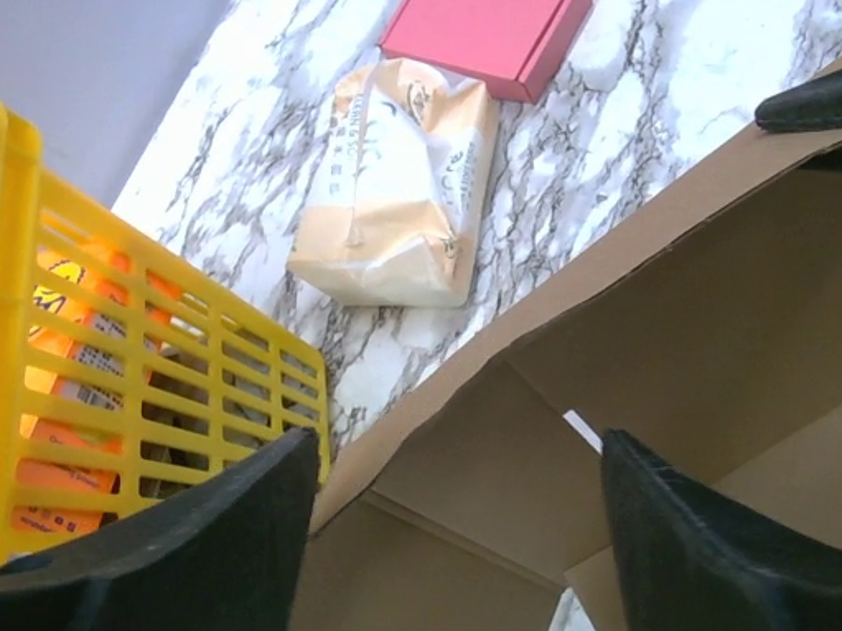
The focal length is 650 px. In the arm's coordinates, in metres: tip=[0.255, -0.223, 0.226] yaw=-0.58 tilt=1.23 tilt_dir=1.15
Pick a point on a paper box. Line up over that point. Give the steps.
Paper box: at (490, 20)
Spot straight below the gripper: (640, 514)
Offset right in the image ≈ -0.065 m
Offset up in the image ≈ 0.314 m
Image right, in the arm's axes = (cos(yaw), sin(yaw)) = (cos(-0.58), sin(-0.58)) = (0.836, -0.548)
Image up, in the arm's axes = (-sin(yaw), cos(yaw)) = (0.548, 0.836)
Move = offset right × image right + offset up × image up = -0.065 × (0.836, -0.548) + 0.314 × (0.548, 0.836) = (0.118, 0.298) m
Goal = tip + move = (0.255, -0.223) + (0.118, 0.298) = (0.373, 0.075) m
Length of the move = √(0.118² + 0.298²) = 0.321 m
Lined up before moving (within 0.02 m)? 0.321 ≥ 0.02, so no
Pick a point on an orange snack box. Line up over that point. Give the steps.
Orange snack box: at (40, 473)
Spot straight below the gripper: (640, 514)
Offset right in the image ≈ -0.163 m
Offset up in the image ≈ 0.004 m
Image right, in the arm's axes = (cos(yaw), sin(yaw)) = (cos(-0.58), sin(-0.58)) = (0.836, -0.548)
Image up, in the arm's axes = (-sin(yaw), cos(yaw)) = (0.548, 0.836)
Move = offset right × image right + offset up × image up = -0.163 × (0.836, -0.548) + 0.004 × (0.548, 0.836) = (-0.134, 0.093) m
Goal = tip + move = (0.255, -0.223) + (-0.134, 0.093) = (0.121, -0.130) m
Length of the move = √((-0.134)² + 0.093²) = 0.163 m
Lined up before moving (within 0.02 m)? 0.163 ≥ 0.02, so no
